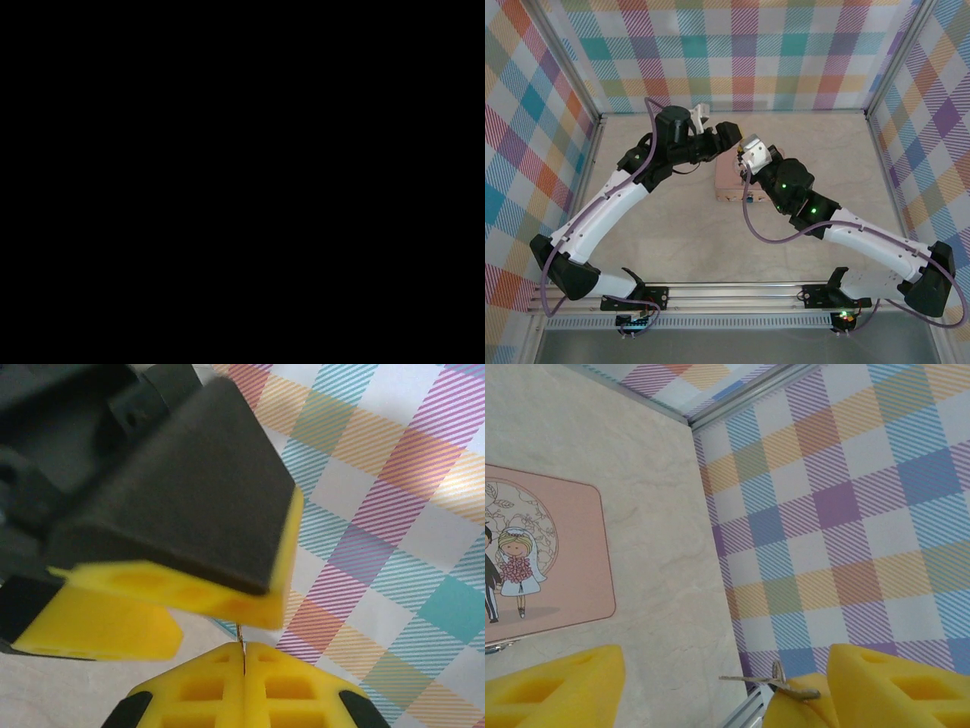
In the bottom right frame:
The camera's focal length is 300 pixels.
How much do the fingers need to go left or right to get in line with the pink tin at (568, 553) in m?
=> left by 0.179
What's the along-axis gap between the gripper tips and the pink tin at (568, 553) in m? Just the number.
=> 0.238
